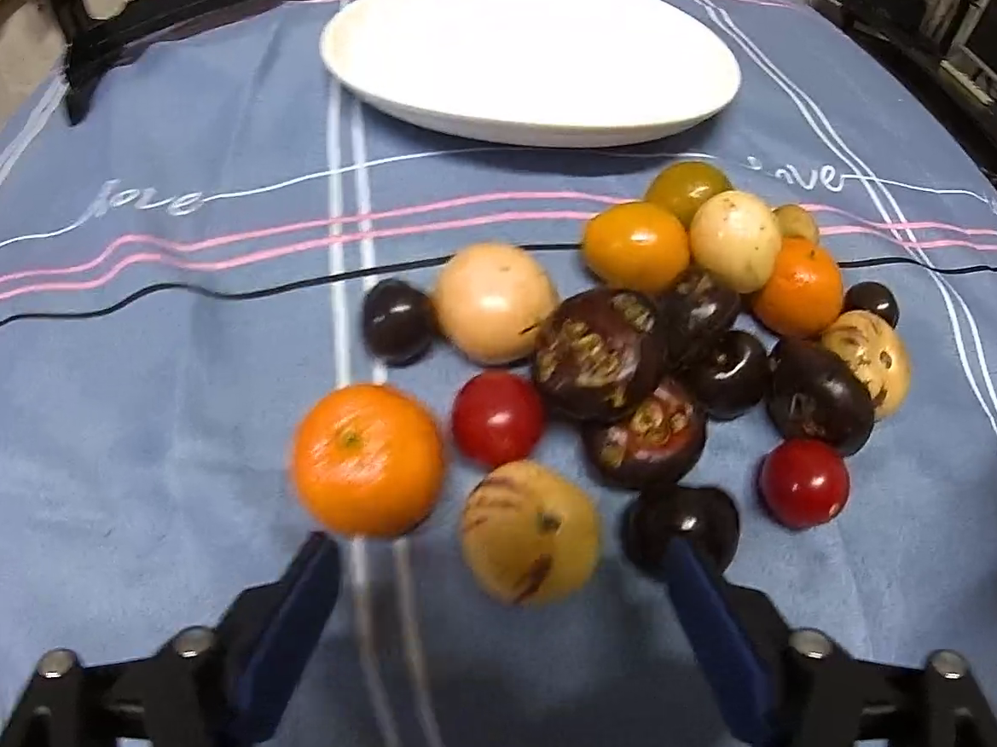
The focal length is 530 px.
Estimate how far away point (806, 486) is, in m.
0.148
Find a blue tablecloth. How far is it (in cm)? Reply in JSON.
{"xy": [76, 455], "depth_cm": 15.8}
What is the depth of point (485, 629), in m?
0.144
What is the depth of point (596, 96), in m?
0.267
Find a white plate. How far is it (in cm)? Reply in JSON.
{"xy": [528, 55], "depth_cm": 29.0}
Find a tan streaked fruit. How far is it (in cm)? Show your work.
Location: (530, 532)
Endpoints: (531, 460), (531, 601)
Apparent span = 601 − 460 = 141 px
Actual span ≈ 3.9 cm
Depth = focal length × actual span / apparent span = 530 × 3.9 / 141 = 14.7 cm
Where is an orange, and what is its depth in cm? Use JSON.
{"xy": [368, 460], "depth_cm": 13.6}
